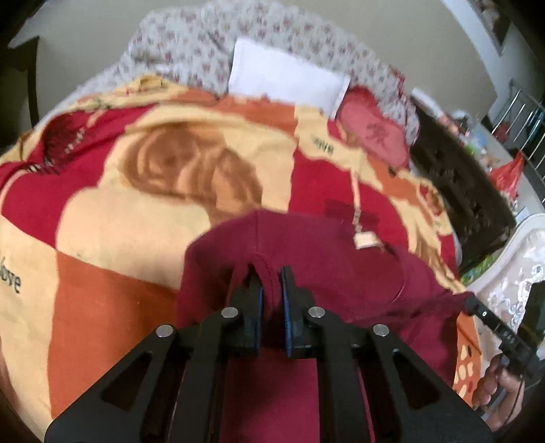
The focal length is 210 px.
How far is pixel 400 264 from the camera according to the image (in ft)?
0.792

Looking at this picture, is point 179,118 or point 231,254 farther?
point 179,118

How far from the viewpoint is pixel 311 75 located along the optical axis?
0.557 metres

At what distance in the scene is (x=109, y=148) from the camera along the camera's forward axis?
0.608 feet

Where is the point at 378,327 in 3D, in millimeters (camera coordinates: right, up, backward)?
(43, -42, -67)

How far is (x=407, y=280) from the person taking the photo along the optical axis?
0.229 metres

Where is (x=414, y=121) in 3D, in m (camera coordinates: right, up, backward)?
(0.749, 0.523, -0.803)

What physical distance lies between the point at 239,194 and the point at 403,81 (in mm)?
1097

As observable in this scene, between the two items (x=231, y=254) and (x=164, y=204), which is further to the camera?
(x=164, y=204)

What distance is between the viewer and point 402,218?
1.262 feet

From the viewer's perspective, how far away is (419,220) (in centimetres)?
41.7

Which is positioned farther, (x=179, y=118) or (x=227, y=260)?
(x=179, y=118)

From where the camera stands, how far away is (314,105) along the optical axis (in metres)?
0.596

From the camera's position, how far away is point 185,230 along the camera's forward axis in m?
0.163

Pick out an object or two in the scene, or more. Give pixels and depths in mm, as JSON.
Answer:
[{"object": "white pillow", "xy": [286, 78], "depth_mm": 540}, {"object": "patterned blanket", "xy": [136, 222], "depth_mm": 147}, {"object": "red pillow", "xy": [375, 130], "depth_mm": 672}, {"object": "pale neck label", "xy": [366, 242], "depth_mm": 239}, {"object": "dark red garment", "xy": [324, 259], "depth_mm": 196}]

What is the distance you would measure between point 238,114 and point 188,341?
1.007ft

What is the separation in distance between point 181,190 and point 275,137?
0.562ft

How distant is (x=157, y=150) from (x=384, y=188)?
460 mm
